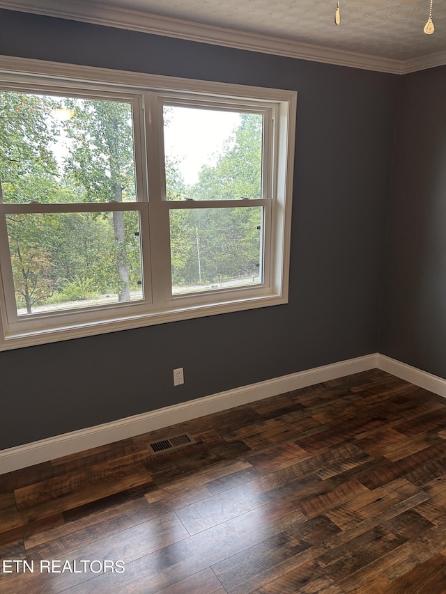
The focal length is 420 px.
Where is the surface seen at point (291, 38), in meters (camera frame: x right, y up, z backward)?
(0.42, 1.59, -2.59)

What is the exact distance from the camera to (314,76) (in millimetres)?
2852

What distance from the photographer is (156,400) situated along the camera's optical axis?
9.07 ft

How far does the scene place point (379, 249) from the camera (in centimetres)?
352

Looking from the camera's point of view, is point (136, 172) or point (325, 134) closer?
point (136, 172)

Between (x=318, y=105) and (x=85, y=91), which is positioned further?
(x=318, y=105)

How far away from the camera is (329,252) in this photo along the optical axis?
10.7 feet

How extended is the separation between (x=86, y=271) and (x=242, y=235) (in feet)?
3.55

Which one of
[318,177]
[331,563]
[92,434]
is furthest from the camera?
[318,177]

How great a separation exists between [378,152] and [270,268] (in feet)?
4.14

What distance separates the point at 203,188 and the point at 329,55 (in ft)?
4.11

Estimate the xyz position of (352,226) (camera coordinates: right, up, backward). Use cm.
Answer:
(102, 55, -330)

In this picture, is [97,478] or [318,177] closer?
[97,478]

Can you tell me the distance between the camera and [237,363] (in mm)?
3039

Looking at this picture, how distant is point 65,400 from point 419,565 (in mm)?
1958

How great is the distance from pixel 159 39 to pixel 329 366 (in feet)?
8.64

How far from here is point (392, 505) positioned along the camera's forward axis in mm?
2123

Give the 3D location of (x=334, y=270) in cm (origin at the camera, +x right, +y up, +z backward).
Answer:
(88, 21, -331)

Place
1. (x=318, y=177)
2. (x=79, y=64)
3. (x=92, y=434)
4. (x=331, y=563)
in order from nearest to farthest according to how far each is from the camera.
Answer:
(x=331, y=563) → (x=79, y=64) → (x=92, y=434) → (x=318, y=177)

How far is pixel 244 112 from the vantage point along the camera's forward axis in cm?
277

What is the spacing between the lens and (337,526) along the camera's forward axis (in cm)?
200

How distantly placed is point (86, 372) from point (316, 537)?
1.51m

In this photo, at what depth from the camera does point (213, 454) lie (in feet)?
8.30
